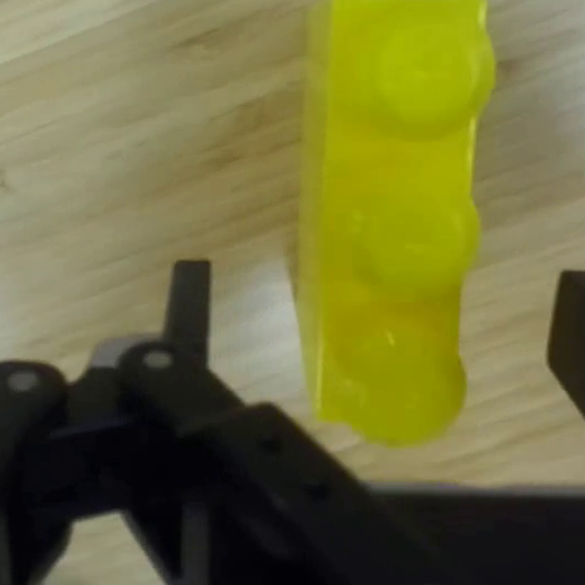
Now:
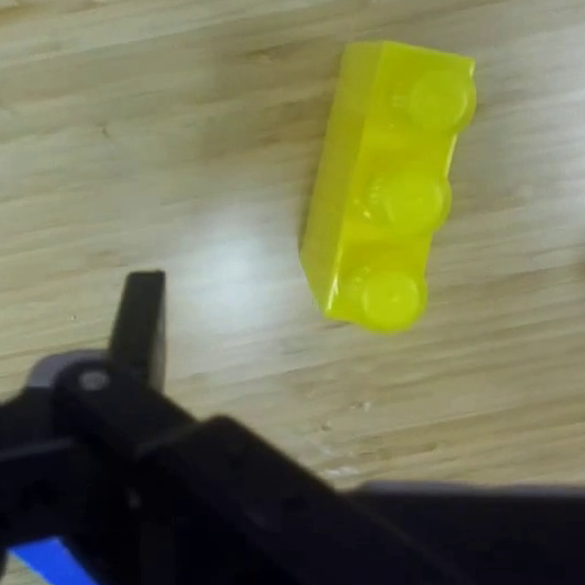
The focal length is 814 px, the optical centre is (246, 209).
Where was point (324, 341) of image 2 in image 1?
hidden
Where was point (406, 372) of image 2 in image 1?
[471, 441]
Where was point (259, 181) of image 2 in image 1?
[222, 217]
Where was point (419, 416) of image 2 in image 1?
hidden
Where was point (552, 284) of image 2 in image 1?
out of view
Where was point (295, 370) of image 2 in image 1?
hidden
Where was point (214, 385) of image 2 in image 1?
hidden
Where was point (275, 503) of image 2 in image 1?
on the gripper
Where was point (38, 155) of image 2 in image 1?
out of view
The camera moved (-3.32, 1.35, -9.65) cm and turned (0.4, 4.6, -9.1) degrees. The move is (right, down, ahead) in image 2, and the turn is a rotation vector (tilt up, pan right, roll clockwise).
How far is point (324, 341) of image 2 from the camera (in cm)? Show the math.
Same point in image 1: hidden, so can't triangulate
Depth: about 36.1 cm
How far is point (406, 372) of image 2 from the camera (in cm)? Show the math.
Same point in image 1: (471, 441)
Lens distortion: small
Corrected for the turn = (471, 441) rotated by (-0.4, -4.6, 9.1) degrees = (364, 470)
Parallax in y = 470 - 372 = 98 px
Pixels from centre = 470 - 209 = 261 px
Depth = (focal length * move down - pixels from centre * move ahead) / parallax = (814 * 1.35 - 261 * (-9.65)) / 98 = (1098.9 - (-2518.65)) / 98 = 3617.55 / 98 = 36.9 cm
